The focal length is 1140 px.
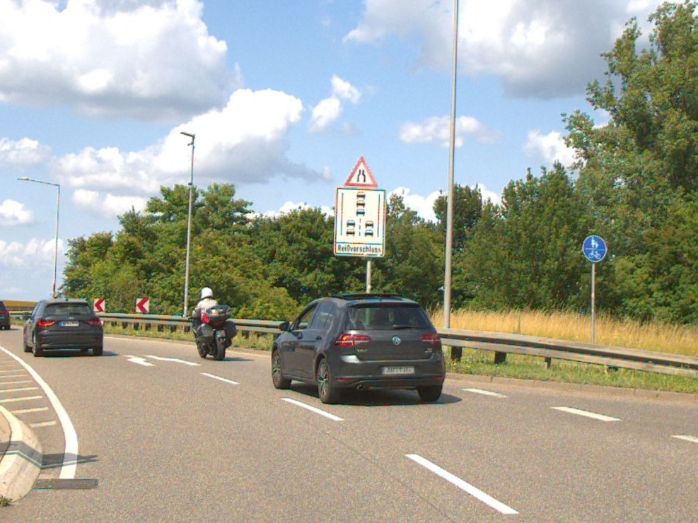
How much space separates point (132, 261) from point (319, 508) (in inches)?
2443

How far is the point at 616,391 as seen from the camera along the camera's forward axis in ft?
57.1

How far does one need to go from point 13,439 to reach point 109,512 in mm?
2991

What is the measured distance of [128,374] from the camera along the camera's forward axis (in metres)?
21.9

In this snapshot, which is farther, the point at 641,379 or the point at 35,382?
the point at 35,382

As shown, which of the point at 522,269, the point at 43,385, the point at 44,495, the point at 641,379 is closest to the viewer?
the point at 44,495

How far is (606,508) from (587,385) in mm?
9486

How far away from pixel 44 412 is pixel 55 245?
193 feet

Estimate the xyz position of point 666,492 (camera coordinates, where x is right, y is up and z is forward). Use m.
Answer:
(2.49, -1.74, 9.06)

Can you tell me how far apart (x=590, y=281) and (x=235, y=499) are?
63.1 meters

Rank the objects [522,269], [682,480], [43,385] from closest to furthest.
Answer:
[682,480] → [43,385] → [522,269]

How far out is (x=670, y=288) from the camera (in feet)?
242

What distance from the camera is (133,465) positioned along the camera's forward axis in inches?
405

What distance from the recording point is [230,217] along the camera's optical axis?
240 feet

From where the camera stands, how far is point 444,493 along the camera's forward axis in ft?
29.2

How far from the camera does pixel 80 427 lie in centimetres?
1319

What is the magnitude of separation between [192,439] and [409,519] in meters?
4.65

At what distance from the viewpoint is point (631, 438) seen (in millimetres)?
12399

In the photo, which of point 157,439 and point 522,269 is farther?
point 522,269

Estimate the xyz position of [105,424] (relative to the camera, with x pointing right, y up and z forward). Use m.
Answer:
(-2.95, -1.88, 13.67)

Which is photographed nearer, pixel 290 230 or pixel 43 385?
pixel 43 385

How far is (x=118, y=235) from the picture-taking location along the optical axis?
69.1 m

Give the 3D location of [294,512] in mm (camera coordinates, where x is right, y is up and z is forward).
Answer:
(-387, -1698, 8036)
